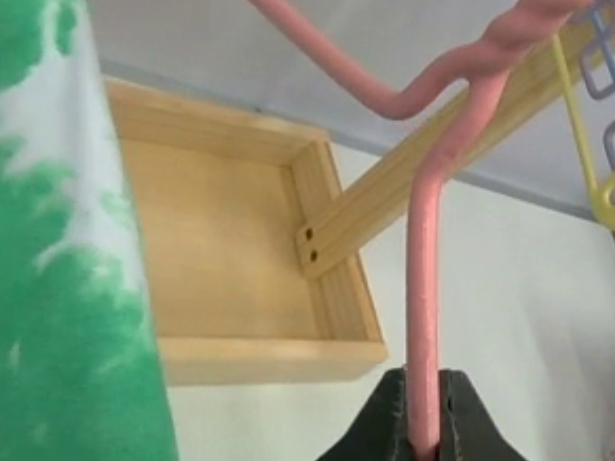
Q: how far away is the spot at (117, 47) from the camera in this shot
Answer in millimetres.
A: 783 millimetres.
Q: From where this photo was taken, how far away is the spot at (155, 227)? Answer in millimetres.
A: 692 millimetres.
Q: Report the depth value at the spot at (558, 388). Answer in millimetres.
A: 869 millimetres.
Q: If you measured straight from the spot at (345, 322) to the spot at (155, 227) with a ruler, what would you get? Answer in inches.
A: 7 inches.
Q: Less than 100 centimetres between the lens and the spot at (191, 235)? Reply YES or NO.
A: YES.
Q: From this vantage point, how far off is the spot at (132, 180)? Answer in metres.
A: 0.71 metres.
